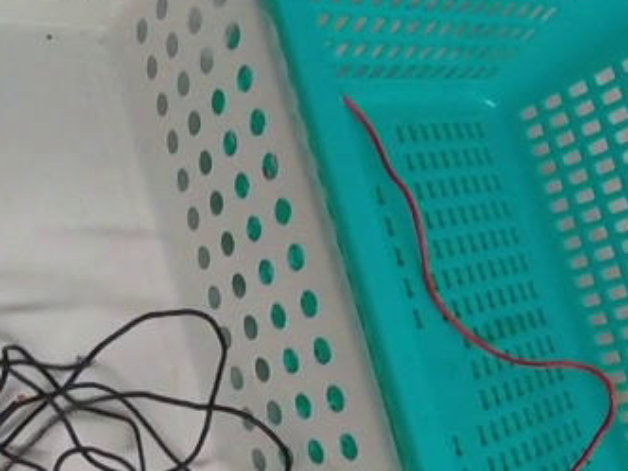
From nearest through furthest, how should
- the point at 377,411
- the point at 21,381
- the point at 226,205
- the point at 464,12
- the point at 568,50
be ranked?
the point at 377,411 → the point at 21,381 → the point at 226,205 → the point at 464,12 → the point at 568,50

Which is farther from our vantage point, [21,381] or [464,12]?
[464,12]

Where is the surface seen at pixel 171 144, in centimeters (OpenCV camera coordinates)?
(-5.2, -3.3, 27.4)

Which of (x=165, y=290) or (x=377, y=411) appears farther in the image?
(x=165, y=290)

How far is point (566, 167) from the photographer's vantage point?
1.353 feet

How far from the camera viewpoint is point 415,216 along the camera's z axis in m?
0.361

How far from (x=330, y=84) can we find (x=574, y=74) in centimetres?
23.9

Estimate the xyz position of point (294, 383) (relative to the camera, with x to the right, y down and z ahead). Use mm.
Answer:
(-6, 47, 234)

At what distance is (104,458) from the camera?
9.39 inches

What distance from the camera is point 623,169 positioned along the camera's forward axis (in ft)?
1.300

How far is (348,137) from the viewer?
0.208 m

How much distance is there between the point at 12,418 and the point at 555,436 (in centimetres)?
27.1

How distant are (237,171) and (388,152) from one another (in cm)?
13.9

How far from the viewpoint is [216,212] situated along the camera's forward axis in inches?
10.13

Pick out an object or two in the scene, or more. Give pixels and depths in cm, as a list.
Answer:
- white basket [190,112]: 26.4 cm

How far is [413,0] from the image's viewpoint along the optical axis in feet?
1.067

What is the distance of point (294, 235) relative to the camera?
228 millimetres

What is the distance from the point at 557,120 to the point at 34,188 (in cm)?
27.8
